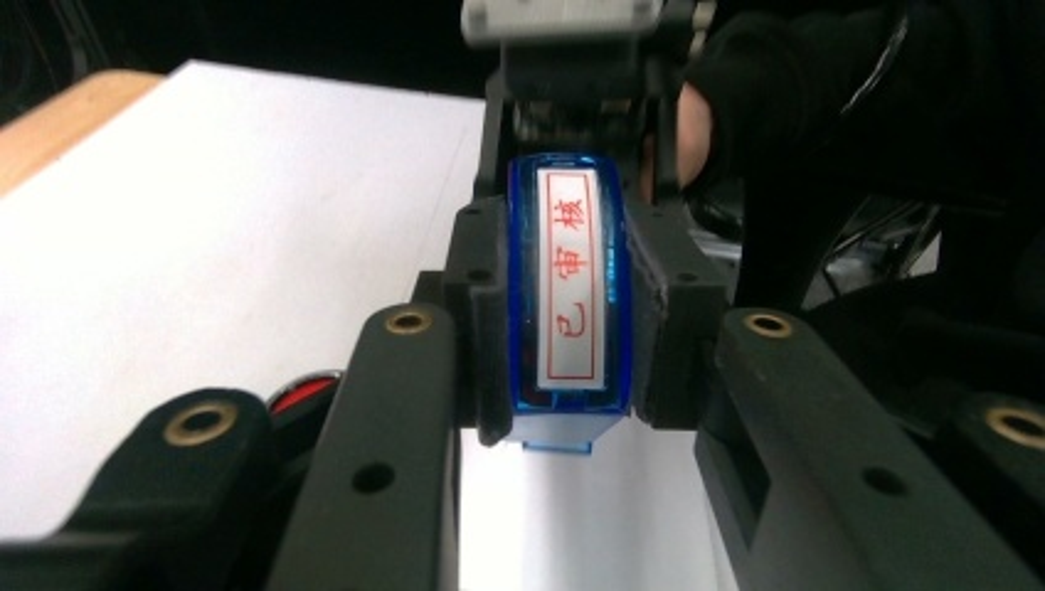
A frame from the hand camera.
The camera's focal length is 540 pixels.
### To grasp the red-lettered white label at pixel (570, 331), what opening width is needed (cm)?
1.2

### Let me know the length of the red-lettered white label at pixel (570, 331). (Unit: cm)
4.3

